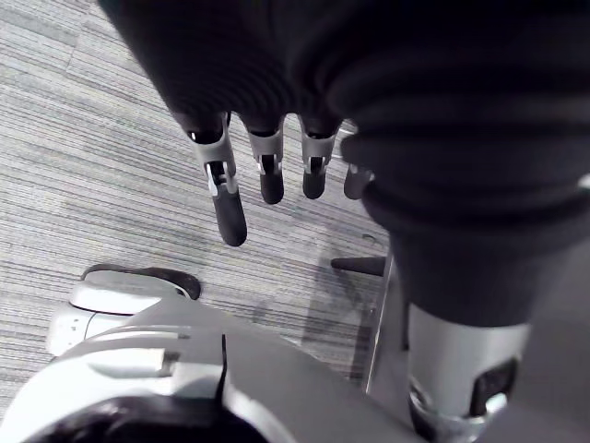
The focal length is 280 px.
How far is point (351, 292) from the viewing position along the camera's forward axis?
667 millimetres

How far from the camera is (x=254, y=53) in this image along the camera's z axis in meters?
0.07

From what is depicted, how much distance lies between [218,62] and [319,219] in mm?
555

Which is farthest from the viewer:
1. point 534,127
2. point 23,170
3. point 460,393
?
point 23,170

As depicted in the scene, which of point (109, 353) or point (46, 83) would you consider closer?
point (109, 353)

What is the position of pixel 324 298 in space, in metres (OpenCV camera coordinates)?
(0.048, 0.151, 0.638)

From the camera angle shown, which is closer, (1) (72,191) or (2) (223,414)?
(2) (223,414)

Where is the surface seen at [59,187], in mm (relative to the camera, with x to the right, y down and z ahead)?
(-398, -73, 457)

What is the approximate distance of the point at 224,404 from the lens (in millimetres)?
65

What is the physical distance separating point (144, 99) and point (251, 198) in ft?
0.83

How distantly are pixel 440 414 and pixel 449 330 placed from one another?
26 mm

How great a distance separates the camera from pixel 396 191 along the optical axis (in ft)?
0.21

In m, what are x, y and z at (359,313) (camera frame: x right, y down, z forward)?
(0.135, 0.195, 0.675)

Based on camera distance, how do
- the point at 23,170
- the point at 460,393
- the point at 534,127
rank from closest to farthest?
the point at 534,127 < the point at 460,393 < the point at 23,170

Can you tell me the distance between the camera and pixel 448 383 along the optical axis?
0.233 ft

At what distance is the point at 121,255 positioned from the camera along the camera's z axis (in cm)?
49.1

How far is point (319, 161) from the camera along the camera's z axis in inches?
6.73

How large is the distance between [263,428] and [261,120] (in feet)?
0.32

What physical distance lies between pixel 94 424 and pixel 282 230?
536 mm

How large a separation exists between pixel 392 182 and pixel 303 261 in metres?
0.56

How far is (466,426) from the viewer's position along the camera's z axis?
0.07m

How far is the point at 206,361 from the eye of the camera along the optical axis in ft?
0.24

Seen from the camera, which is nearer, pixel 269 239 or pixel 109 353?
pixel 109 353
